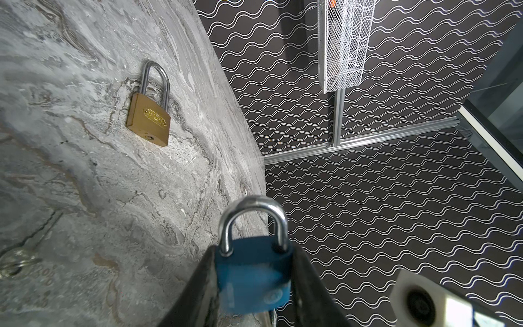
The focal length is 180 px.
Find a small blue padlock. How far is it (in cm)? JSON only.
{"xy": [253, 269], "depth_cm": 8.3}
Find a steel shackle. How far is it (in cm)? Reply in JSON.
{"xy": [253, 202], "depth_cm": 8.0}
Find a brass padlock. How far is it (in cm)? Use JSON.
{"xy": [149, 118], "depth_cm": 23.0}
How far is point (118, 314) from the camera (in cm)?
17.0
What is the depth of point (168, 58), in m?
0.317
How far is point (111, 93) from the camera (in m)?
0.202
